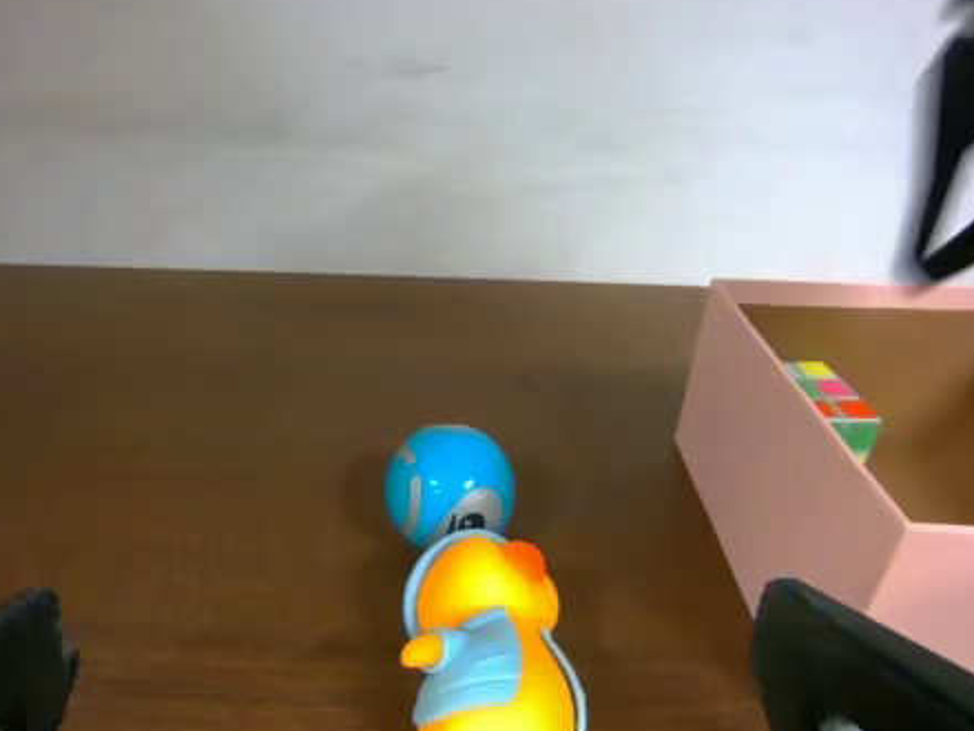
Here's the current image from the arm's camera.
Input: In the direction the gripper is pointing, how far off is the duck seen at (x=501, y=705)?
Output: Looks like 82 millimeters.
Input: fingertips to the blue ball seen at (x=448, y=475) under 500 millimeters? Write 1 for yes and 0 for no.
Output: 1
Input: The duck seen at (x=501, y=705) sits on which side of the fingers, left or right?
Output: I'd say right.
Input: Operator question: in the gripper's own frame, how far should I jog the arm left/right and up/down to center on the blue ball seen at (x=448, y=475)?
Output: You'd move 13 millimeters right and 109 millimeters down.
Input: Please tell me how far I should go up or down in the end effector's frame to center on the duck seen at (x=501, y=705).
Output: It's 120 millimeters down.
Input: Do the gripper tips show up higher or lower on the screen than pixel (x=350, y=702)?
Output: In the picture, the gripper tips appear higher than pixel (x=350, y=702).
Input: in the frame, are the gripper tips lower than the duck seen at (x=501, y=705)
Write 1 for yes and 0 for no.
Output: 0.
